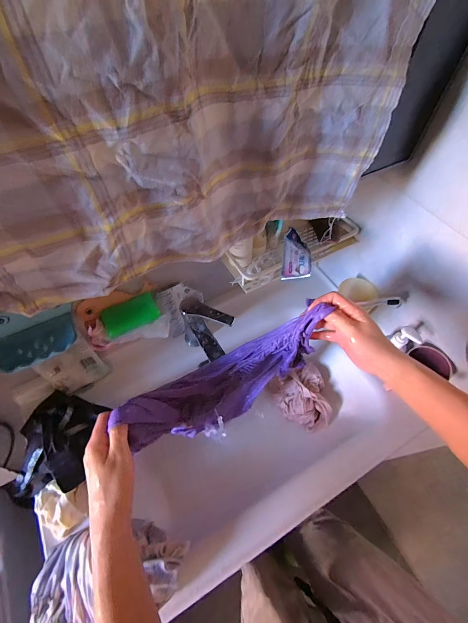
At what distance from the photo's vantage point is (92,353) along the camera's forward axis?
63.3 cm

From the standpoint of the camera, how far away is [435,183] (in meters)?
0.466

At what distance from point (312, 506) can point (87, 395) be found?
51.7 centimetres

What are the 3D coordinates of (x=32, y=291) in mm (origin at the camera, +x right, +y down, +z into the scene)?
(-200, -20, 289)

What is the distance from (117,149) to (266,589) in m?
0.785

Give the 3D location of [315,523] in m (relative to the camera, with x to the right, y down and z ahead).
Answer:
(0.212, 0.549, 0.758)

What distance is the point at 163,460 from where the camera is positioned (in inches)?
25.84

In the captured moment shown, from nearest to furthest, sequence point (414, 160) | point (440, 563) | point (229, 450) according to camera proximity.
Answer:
point (414, 160) → point (229, 450) → point (440, 563)

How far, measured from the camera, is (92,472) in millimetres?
345

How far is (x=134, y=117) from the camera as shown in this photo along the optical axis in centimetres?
21.1

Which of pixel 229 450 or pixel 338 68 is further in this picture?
pixel 229 450

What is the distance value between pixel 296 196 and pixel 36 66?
308mm

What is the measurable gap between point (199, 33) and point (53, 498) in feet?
2.229

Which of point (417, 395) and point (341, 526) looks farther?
point (341, 526)

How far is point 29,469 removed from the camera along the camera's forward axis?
0.520 metres

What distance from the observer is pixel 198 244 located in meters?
0.332

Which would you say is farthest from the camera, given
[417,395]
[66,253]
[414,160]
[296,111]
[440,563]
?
[440,563]

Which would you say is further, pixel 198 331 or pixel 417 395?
pixel 198 331

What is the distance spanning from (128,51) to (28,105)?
7.1 centimetres

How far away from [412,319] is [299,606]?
1.874 feet

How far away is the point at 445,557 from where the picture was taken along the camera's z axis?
3.831 feet

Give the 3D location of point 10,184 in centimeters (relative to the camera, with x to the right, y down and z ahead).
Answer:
(-15.7, -8.9, 20.6)

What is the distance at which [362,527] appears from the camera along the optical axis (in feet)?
3.883
